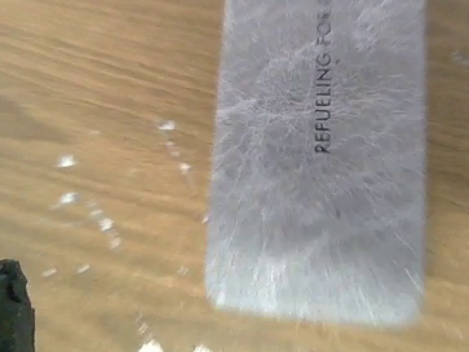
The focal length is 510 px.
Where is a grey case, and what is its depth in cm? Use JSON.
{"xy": [315, 214], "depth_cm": 15.2}
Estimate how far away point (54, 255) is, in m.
0.202
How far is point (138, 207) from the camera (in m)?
0.200
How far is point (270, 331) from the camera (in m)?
0.181
